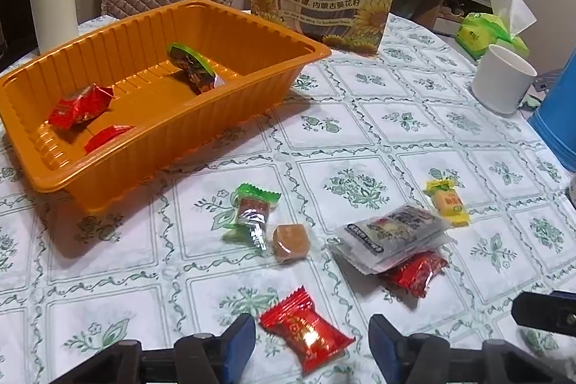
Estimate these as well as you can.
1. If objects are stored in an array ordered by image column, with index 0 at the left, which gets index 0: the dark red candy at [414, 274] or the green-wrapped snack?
The green-wrapped snack
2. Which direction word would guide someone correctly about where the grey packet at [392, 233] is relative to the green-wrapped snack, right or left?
Right
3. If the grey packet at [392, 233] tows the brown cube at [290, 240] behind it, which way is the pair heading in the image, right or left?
Right
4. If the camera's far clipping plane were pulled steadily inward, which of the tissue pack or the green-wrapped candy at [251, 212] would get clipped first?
The tissue pack
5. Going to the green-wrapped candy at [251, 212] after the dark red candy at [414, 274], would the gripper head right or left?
Left
